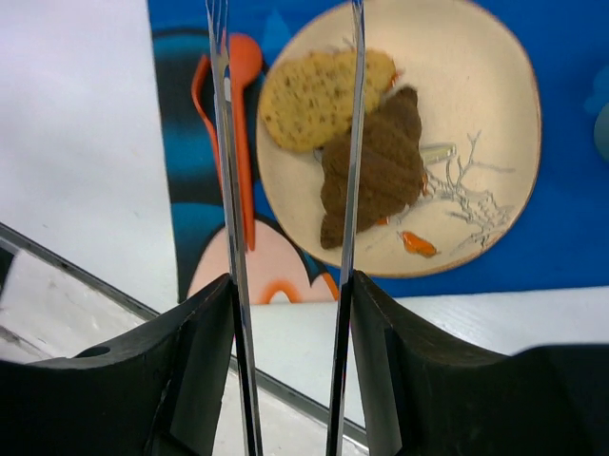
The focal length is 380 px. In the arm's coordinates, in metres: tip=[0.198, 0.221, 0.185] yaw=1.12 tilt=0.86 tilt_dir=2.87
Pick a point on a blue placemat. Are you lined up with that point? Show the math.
Blue placemat: at (571, 238)
Going straight down, the gripper lands at: (337, 249)
Gap right in the picture ~ 0.168 m
Gap up in the picture ~ 0.007 m
Picture right, in the arm's axes = (cos(yaw), sin(yaw)) = (cos(1.12), sin(1.12)) = (0.436, 0.900)
Picture up, in the arm's axes = (-sin(yaw), cos(yaw)) = (-0.900, 0.436)
Move = gap right * picture right + gap up * picture up = 0.168 * (0.436, 0.900) + 0.007 * (-0.900, 0.436) = (0.067, 0.154) m
New position = tip + move = (0.198, 0.221) + (0.067, 0.154) = (0.265, 0.375) m
Distance to move = sqrt(0.067**2 + 0.154**2) = 0.168 m
Lined up (within 0.02 m)? 0.168 >= 0.02, so no
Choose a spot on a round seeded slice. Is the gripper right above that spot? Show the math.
Round seeded slice: at (309, 95)
Going straight down, the gripper lands at: (337, 249)
Gap right in the picture ~ -0.016 m
Gap up in the picture ~ 0.111 m
Picture right, in the arm's axes = (cos(yaw), sin(yaw)) = (cos(1.12), sin(1.12)) = (0.436, 0.900)
Picture up, in the arm's axes = (-sin(yaw), cos(yaw)) = (-0.900, 0.436)
Move = gap right * picture right + gap up * picture up = -0.016 * (0.436, 0.900) + 0.111 * (-0.900, 0.436) = (-0.107, 0.034) m
New position = tip + move = (0.198, 0.221) + (-0.107, 0.034) = (0.091, 0.255) m
Distance to move = sqrt((-0.107)**2 + 0.034**2) = 0.112 m
Lined up (within 0.02 m)? 0.112 >= 0.02, so no
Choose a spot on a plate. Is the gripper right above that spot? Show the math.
Plate: at (485, 114)
Going straight down, the gripper lands at: (337, 249)
Gap right in the picture ~ 0.105 m
Gap up in the picture ~ 0.095 m
Picture right, in the arm's axes = (cos(yaw), sin(yaw)) = (cos(1.12), sin(1.12)) = (0.436, 0.900)
Picture up, in the arm's axes = (-sin(yaw), cos(yaw)) = (-0.900, 0.436)
Move = gap right * picture right + gap up * picture up = 0.105 * (0.436, 0.900) + 0.095 * (-0.900, 0.436) = (-0.040, 0.136) m
New position = tip + move = (0.198, 0.221) + (-0.040, 0.136) = (0.158, 0.357) m
Distance to move = sqrt((-0.040)**2 + 0.136**2) = 0.142 m
Lined up (within 0.02 m)? 0.142 >= 0.02, so no
